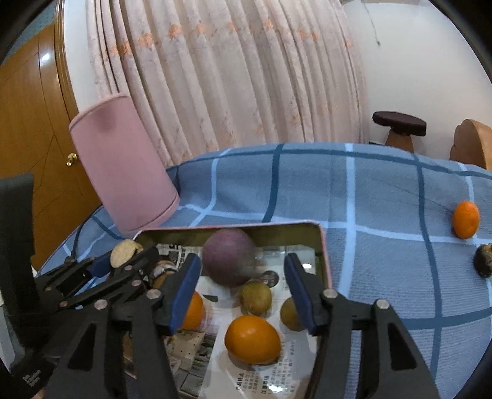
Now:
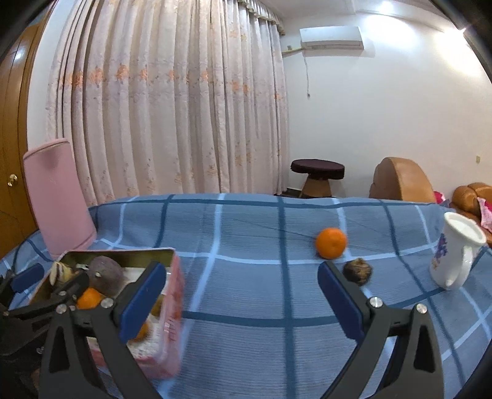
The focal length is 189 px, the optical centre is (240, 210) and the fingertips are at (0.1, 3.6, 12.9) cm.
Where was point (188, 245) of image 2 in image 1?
[314, 211]
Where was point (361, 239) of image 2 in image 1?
[484, 219]
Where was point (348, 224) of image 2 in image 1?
[475, 198]
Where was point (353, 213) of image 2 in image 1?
[479, 186]
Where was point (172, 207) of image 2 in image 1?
[285, 159]
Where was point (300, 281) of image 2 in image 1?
[444, 266]
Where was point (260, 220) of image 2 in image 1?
[399, 182]
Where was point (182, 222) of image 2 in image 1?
[302, 180]
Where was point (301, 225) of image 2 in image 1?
[438, 192]
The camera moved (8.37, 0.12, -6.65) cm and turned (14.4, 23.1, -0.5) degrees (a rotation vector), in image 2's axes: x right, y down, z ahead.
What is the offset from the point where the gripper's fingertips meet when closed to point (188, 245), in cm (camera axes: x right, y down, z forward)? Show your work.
In image 1: (314, 211)
Lens distortion: too large to triangulate
Estimated depth: about 29.7 cm
Right of the camera: about -8.5 cm
Down from the camera: about 5.8 cm
Offset = (right, down, depth) - fingertips = (-8.5, 5.8, 29.7) - (0.1, 3.6, 12.9) = (-8.6, 2.2, 16.8) cm
Between the fingers? no
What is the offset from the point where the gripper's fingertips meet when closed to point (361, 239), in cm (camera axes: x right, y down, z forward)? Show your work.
In image 1: (484, 219)
Lens distortion: too large to triangulate
Estimated depth: about 26.6 cm
Right of the camera: about 20.2 cm
Down from the camera: about 4.9 cm
Offset = (right, down, depth) - fingertips = (20.2, 4.9, 26.6) - (0.1, 3.6, 12.9) = (20.1, 1.3, 13.7) cm
Between the fingers? no
